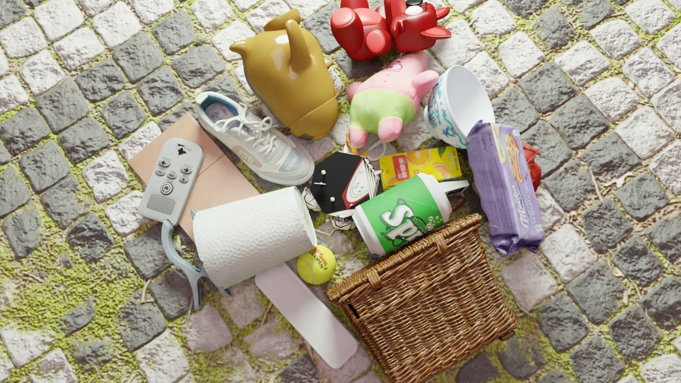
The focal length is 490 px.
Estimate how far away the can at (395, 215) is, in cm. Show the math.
Edge pixels: (361, 235), (444, 192)
True span ≈ 14.6 cm
Apparent span = sqrt((444 - 361)^2 + (235 - 192)^2) = 93 px
Distance from the camera = focal length * true span / apparent span = 490 * 14.6 / 93 = 76.9 cm
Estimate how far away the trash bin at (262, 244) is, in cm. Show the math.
Edge pixels: (198, 255), (311, 219)
True span ≈ 19.0 cm
Apparent span = sqrt((311 - 198)^2 + (255 - 219)^2) = 119 px
Distance from the camera = focal length * true span / apparent span = 490 * 19.0 / 119 = 78.2 cm
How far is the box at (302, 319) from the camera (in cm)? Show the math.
Edge pixels: (267, 270), (348, 359)
True span ≈ 20.2 cm
Apparent span = sqrt((348 - 267)^2 + (359 - 270)^2) = 120 px
Distance from the camera = focal length * true span / apparent span = 490 * 20.2 / 120 = 82.5 cm
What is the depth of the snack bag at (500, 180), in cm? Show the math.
Edge pixels: (479, 120), (517, 251)
True span ≈ 20.5 cm
Apparent span = sqrt((517 - 479)^2 + (251 - 120)^2) = 136 px
Distance from the camera = focal length * true span / apparent span = 490 * 20.5 / 136 = 73.9 cm
